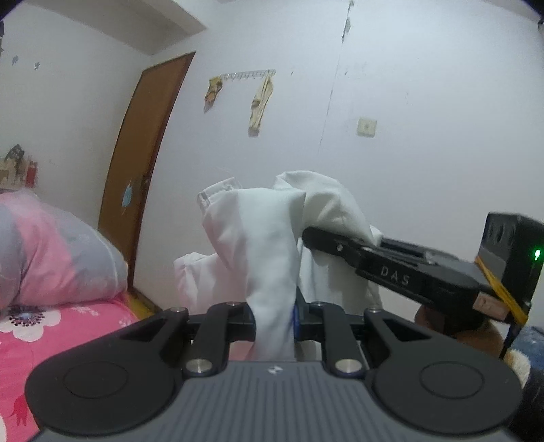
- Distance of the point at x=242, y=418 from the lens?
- It's 44 millimetres away.
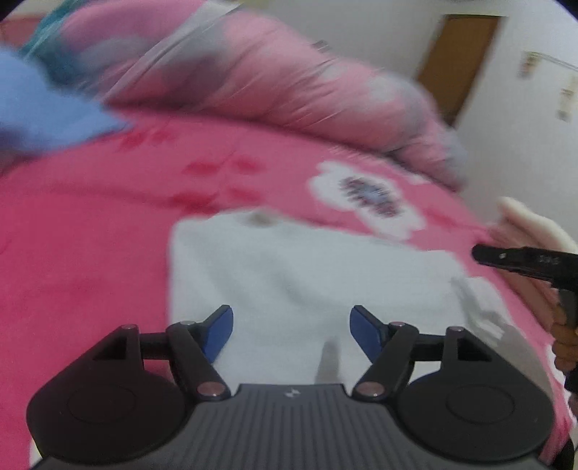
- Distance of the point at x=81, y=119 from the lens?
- It's 285 millimetres away.
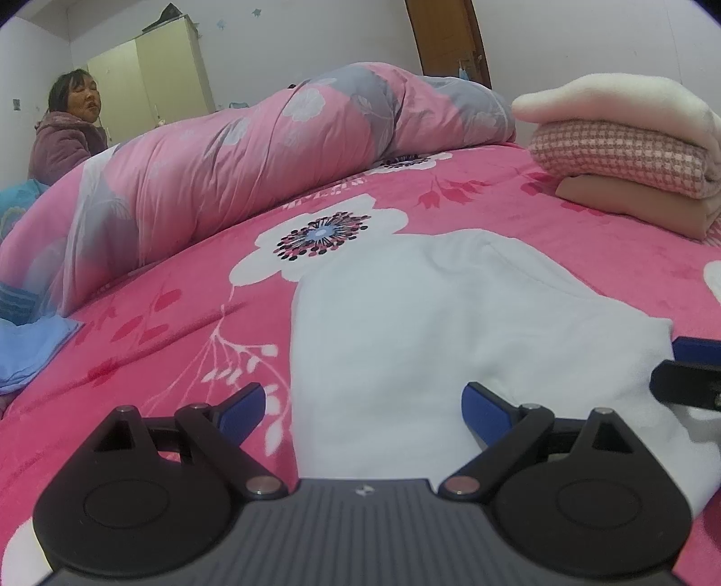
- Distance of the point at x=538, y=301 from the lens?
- It's 185 millimetres away.
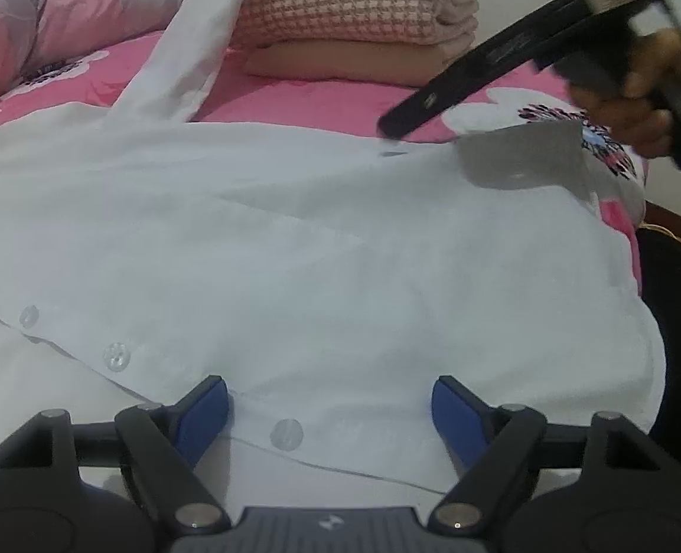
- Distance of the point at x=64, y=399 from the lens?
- It's 144 millimetres away.
